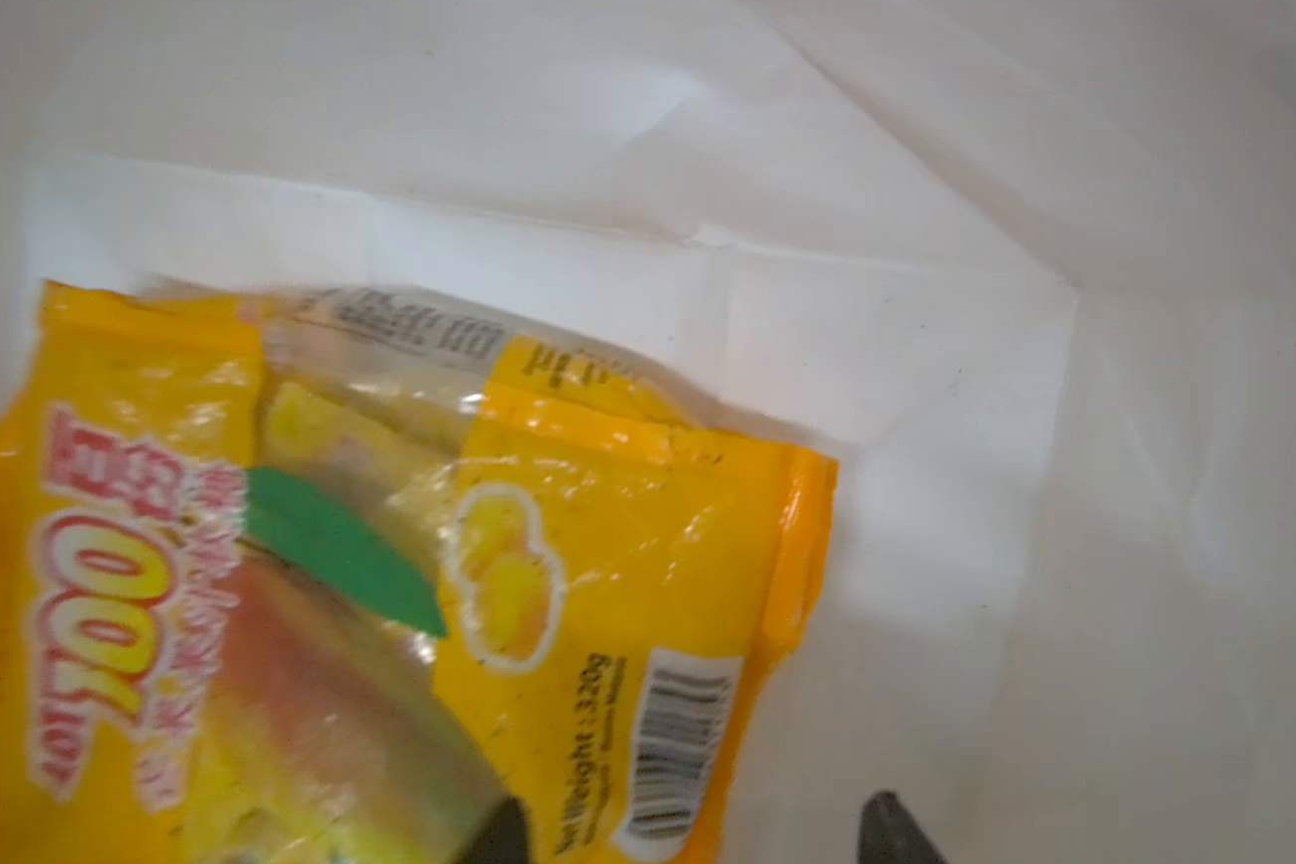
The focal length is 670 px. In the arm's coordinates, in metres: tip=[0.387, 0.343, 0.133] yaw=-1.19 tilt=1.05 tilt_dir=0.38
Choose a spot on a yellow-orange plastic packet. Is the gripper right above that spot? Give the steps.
Yellow-orange plastic packet: at (372, 518)
Where the gripper would land: (703, 857)
Gap right in the picture ≈ -0.073 m
Gap up in the picture ≈ 0.056 m
Picture right, in the arm's axes = (cos(yaw), sin(yaw)) = (cos(-1.19), sin(-1.19)) = (0.372, -0.928)
Picture up, in the arm's axes = (-sin(yaw), cos(yaw)) = (0.928, 0.372)
Move = gap right * picture right + gap up * picture up = -0.073 * (0.372, -0.928) + 0.056 * (0.928, 0.372) = (0.025, 0.089) m
Goal = tip + move = (0.387, 0.343) + (0.025, 0.089) = (0.412, 0.432) m
Distance to move = sqrt(0.025^2 + 0.089^2) = 0.092 m
Lined up (within 0.02 m)? 0.092 >= 0.02, so no
